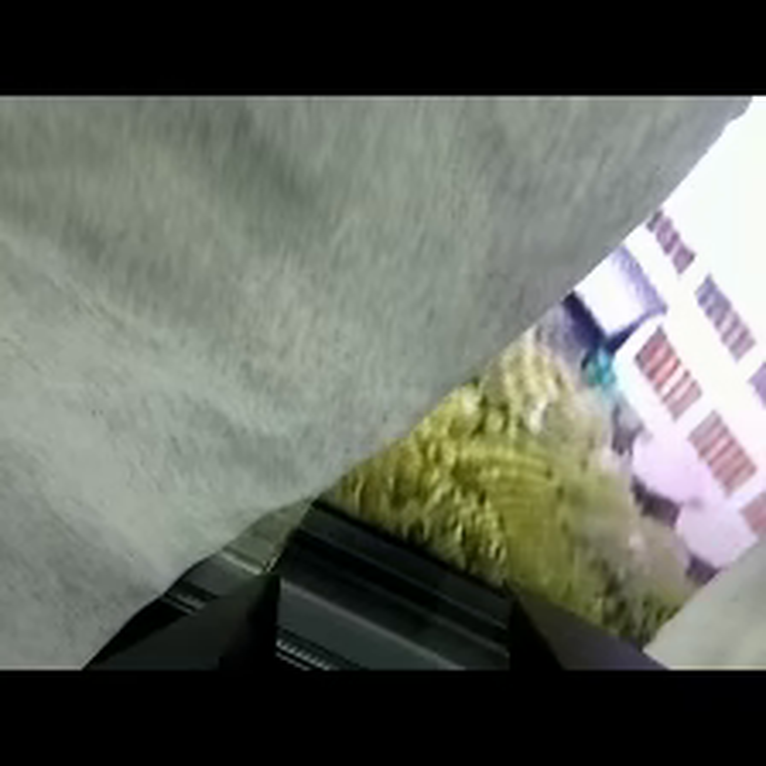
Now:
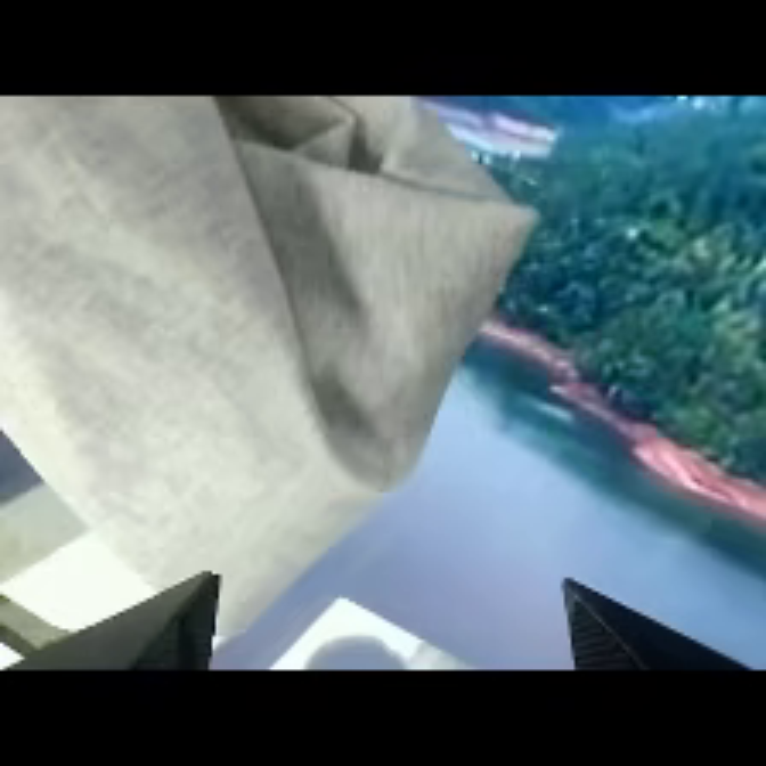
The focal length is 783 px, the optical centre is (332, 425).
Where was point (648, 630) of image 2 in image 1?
on the gripper
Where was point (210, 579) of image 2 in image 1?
on the gripper
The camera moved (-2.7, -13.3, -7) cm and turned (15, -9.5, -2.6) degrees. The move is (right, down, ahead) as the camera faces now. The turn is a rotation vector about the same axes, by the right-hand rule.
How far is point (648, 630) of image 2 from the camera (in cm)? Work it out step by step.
In image 1: it moves with the camera, so can't triangulate
Depth ≈ 13.2 cm
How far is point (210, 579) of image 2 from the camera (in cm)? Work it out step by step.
In image 1: it moves with the camera, so can't triangulate
Depth ≈ 16.1 cm
